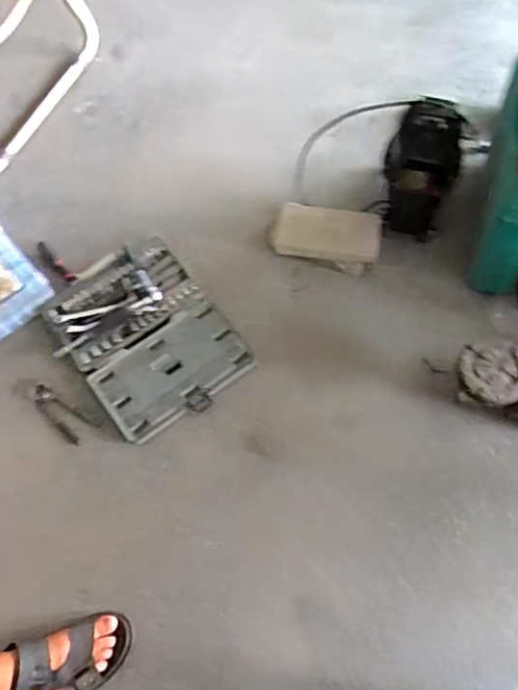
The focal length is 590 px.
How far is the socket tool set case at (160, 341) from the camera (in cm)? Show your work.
Endpoints: (86, 268), (203, 410)
Physical size ≈ 37.1 cm
Size in the image = sqrt((203 - 86)^2 + (410 - 268)^2) = 184 px
Distance = focal length * physical size / size in the image = 590 * 37.1 / 184 = 119.0 cm
